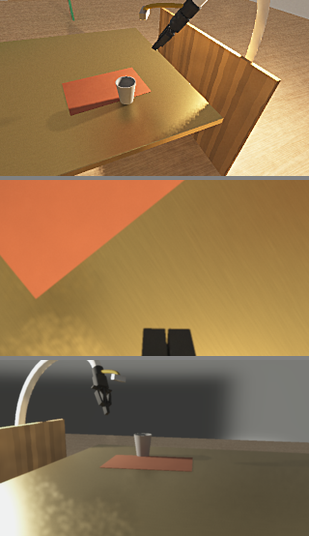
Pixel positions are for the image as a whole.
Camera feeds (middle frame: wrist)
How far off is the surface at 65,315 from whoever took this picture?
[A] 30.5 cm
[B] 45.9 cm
A

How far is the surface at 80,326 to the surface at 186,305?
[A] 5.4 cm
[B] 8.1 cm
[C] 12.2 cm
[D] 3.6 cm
B

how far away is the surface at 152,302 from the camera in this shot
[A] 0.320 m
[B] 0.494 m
A

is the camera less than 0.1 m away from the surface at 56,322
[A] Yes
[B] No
B

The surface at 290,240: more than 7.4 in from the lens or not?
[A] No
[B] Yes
B

